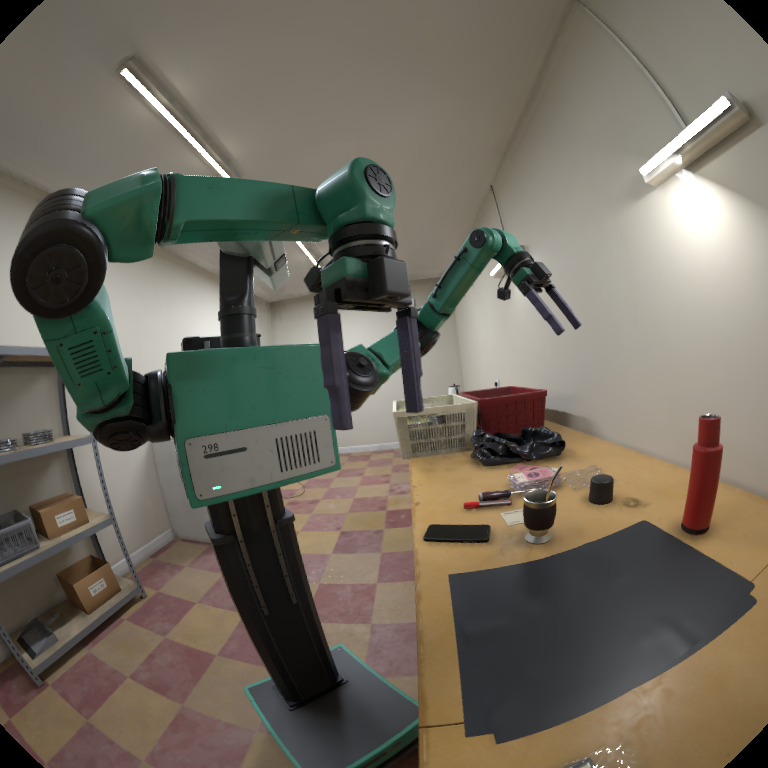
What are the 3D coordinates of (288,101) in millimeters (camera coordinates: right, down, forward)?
(-483, -1429, 1045)

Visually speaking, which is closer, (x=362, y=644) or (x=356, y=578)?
(x=362, y=644)

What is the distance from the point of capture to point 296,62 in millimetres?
797

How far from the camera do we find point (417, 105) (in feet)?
3.897

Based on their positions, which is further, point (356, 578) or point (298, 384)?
point (356, 578)

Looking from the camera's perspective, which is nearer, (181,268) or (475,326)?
(181,268)

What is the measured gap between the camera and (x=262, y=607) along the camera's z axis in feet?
1.728

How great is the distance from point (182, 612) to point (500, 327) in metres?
3.145

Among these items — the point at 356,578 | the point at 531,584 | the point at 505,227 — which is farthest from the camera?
the point at 505,227

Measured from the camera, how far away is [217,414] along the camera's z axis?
1.208 feet

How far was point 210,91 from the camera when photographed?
32.21 inches

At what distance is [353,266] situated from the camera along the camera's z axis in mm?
255

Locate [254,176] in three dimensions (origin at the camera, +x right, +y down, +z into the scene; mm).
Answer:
(-873, -1400, 1630)

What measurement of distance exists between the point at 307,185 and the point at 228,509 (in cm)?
218.2

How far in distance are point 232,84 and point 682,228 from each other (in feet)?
6.172

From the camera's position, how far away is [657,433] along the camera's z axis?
80.6 centimetres

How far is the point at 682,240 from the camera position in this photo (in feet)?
1.808

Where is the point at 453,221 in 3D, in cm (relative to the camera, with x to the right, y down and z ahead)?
(68.8, -161.0, 272.1)

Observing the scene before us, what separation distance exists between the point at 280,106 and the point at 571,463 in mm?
2122

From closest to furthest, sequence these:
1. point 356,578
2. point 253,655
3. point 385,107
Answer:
1. point 253,655
2. point 385,107
3. point 356,578

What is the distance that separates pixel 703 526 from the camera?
1.127 feet

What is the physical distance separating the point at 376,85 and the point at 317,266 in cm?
150.4

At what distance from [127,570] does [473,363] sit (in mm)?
4175
